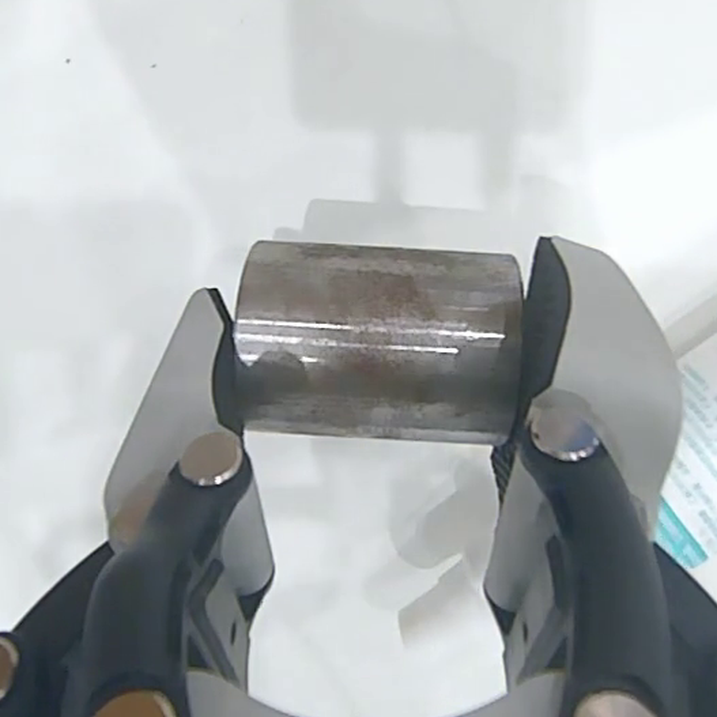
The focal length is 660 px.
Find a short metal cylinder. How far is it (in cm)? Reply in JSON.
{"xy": [378, 359], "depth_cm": 10.9}
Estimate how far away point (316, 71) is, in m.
0.158
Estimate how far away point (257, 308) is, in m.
0.110
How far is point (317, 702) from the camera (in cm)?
19.3
